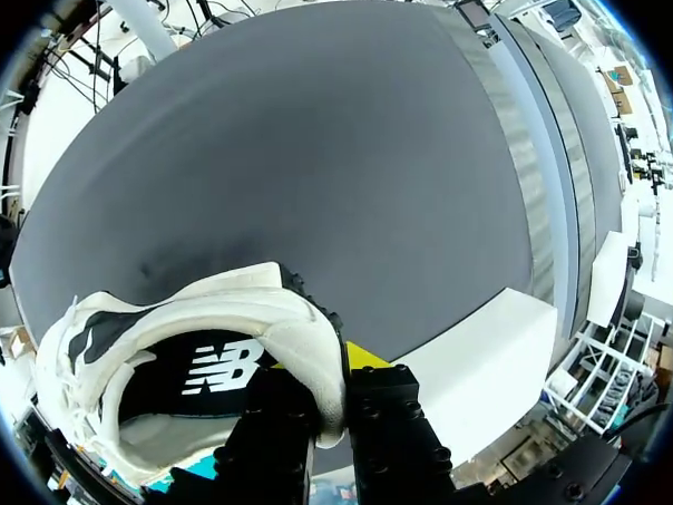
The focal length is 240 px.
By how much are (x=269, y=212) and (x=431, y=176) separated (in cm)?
25.2

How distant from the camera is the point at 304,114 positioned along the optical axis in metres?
0.292

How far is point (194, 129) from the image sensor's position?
26.5cm

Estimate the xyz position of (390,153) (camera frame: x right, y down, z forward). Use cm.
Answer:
(8.0, -14.7, 32.1)

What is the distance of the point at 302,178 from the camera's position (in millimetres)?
306

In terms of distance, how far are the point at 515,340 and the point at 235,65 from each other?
608 millimetres

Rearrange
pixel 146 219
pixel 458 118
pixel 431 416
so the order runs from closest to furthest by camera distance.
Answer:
pixel 431 416 < pixel 146 219 < pixel 458 118

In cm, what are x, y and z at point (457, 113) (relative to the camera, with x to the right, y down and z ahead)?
(21.8, -25.1, 32.9)

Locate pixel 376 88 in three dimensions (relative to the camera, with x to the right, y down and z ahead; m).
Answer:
(0.063, -0.257, 0.302)

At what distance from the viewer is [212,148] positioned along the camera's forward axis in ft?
0.906

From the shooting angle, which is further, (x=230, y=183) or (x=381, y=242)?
(x=381, y=242)

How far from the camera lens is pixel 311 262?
32.5 cm

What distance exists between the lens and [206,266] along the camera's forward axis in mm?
301

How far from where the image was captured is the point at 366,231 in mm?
331

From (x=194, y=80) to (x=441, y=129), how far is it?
41.6 centimetres

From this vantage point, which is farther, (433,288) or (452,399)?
(433,288)

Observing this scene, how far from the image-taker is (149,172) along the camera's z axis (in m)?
0.261

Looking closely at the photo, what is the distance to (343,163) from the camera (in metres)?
0.312

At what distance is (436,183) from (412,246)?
11.0 cm

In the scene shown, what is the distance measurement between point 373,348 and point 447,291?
0.520 ft

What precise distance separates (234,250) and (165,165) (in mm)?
175

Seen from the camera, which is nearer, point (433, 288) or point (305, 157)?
point (305, 157)

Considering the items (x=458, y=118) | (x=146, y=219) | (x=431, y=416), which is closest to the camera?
(x=431, y=416)
